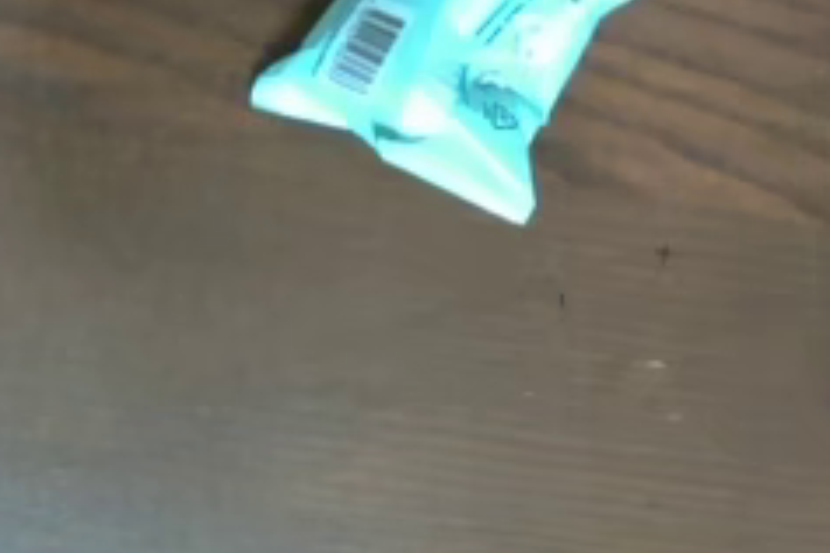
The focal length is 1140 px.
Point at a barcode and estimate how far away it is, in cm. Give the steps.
Location: (365, 47)
Opposite edges: (347, 88), (387, 7)
Size in pixels = √((387 - 347)² + (88 - 7)²) = 90 px
Actual size ≈ 2.5 cm
Distance from the camera = focal length × actual size / size in pixels = 1140 × 2.5 / 90 = 31.7 cm
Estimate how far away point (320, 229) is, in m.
0.338
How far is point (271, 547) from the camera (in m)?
0.334
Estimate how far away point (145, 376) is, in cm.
32.7
